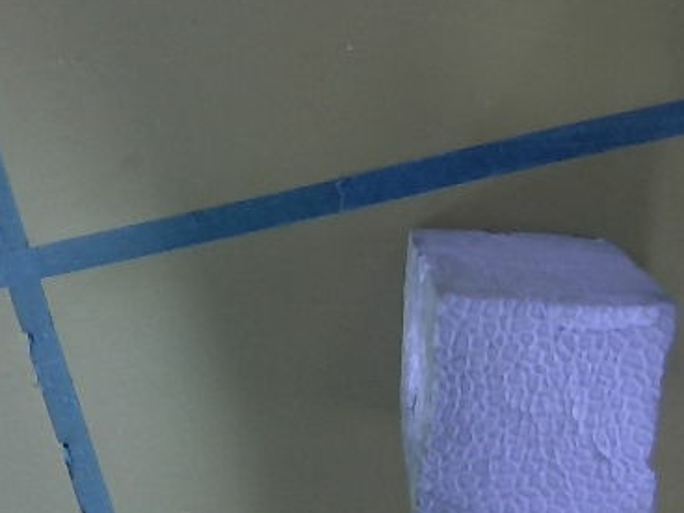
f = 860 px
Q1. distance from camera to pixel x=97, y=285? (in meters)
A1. 0.261

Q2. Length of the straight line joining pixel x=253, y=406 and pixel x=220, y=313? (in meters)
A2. 0.032

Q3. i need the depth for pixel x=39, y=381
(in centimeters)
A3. 27.0

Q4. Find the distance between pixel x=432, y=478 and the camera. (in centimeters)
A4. 20.2

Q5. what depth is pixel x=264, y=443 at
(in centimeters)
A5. 27.4

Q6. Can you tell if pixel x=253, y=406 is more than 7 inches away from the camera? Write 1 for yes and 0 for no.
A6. 1

